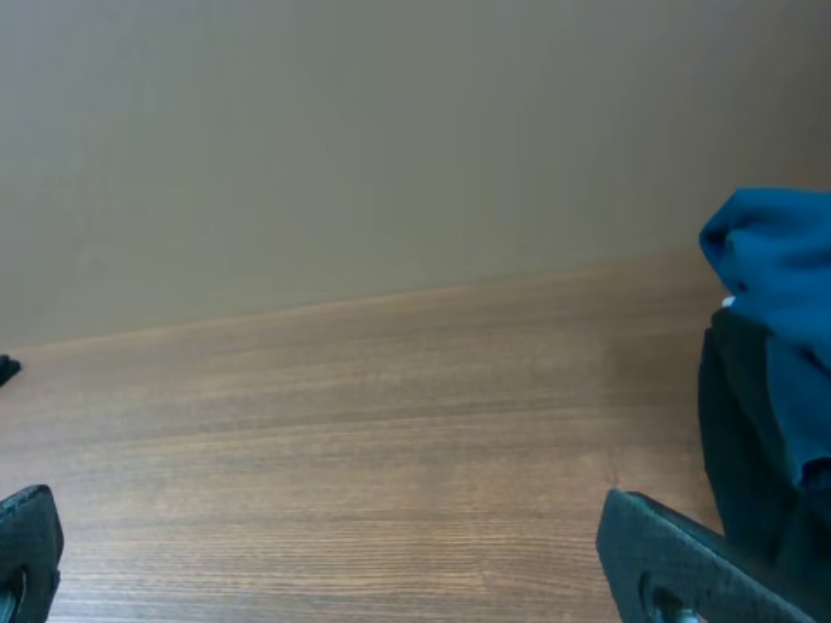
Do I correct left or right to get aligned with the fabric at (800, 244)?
Should be right.
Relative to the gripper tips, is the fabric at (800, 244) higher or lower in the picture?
The fabric at (800, 244) is higher in the picture.
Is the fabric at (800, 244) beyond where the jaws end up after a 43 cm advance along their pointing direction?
no
